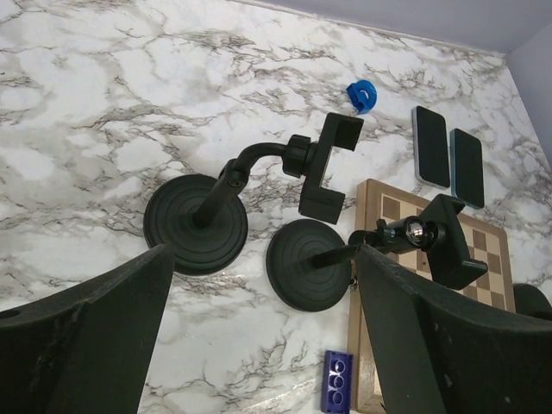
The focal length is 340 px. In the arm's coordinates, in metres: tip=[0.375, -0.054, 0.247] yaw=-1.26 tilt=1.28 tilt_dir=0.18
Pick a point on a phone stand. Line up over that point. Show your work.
Phone stand: at (194, 215)
Going straight down, the gripper lands at: (182, 305)
Offset right in the picture ≈ -0.002 m
Offset up in the picture ≈ 0.089 m
Picture right, in the arm's axes = (cos(yaw), sin(yaw)) = (cos(-1.26), sin(-1.26)) = (0.306, -0.952)
Picture up, in the arm's axes = (-sin(yaw), cos(yaw)) = (0.952, 0.306)
Move = offset right × picture right + offset up × picture up = -0.002 × (0.306, -0.952) + 0.089 × (0.952, 0.306) = (0.084, 0.029) m
Target = tip + move = (0.375, -0.054) + (0.084, 0.029) = (0.459, -0.025) m
Distance to move = √(0.084² + 0.029²) = 0.089 m
Already lined up (within 0.02 m)? 0.089 ≥ 0.02, so no
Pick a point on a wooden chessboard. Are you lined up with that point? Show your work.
Wooden chessboard: at (380, 200)
Going straight down, the gripper lands at: (182, 305)
Offset right in the picture ≈ 0.248 m
Offset up in the picture ≈ 0.149 m
Picture right, in the arm's axes = (cos(yaw), sin(yaw)) = (cos(-1.26), sin(-1.26)) = (0.306, -0.952)
Picture up, in the arm's axes = (-sin(yaw), cos(yaw)) = (0.952, 0.306)
Move = offset right × picture right + offset up × picture up = 0.248 × (0.306, -0.952) + 0.149 × (0.952, 0.306) = (0.218, -0.191) m
Target = tip + move = (0.375, -0.054) + (0.218, -0.191) = (0.593, -0.245) m
Distance to move = √(0.218² + (-0.191)²) = 0.290 m
Lined up (within 0.02 m)? 0.290 ≥ 0.02, so no
